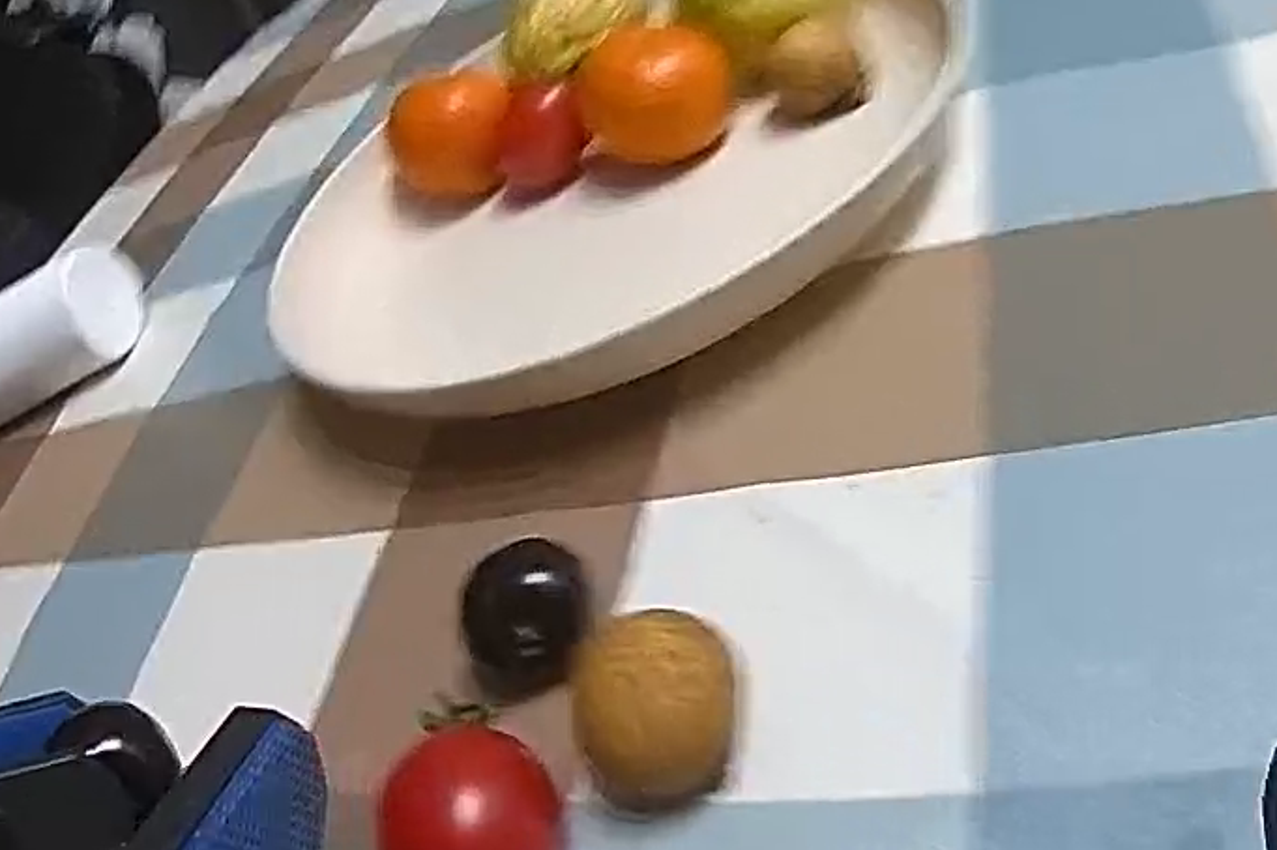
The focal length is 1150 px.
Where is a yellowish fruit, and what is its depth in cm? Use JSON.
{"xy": [650, 674], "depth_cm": 16.2}
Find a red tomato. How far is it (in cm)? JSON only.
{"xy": [463, 811], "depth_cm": 15.3}
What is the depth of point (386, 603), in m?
0.228
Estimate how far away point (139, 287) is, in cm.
38.4
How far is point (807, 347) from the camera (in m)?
0.240
